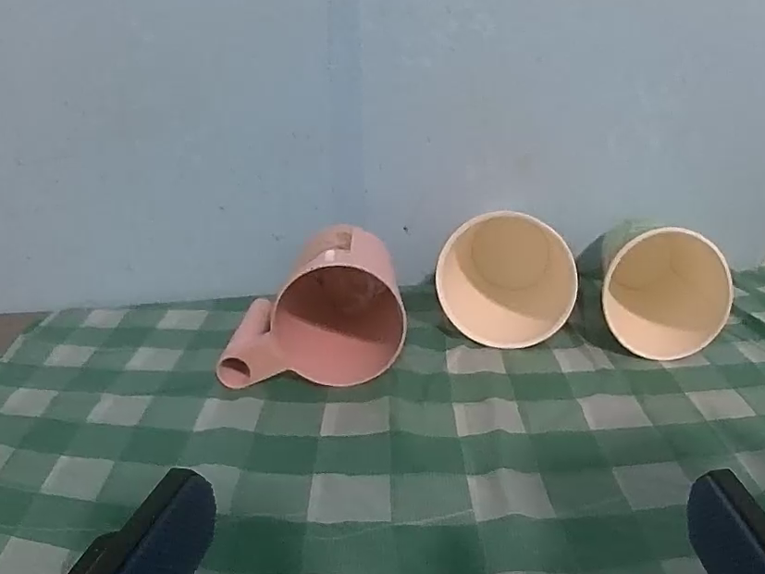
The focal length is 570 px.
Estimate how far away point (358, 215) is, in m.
0.427
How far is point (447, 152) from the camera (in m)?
0.421
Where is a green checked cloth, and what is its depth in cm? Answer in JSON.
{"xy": [451, 515], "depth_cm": 22.8}
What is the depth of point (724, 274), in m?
0.330
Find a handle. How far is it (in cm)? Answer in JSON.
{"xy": [252, 347], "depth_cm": 30.5}
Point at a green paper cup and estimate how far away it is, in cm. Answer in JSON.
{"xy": [664, 305], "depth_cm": 37.6}
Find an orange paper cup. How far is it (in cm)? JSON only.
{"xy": [506, 292], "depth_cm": 39.7}
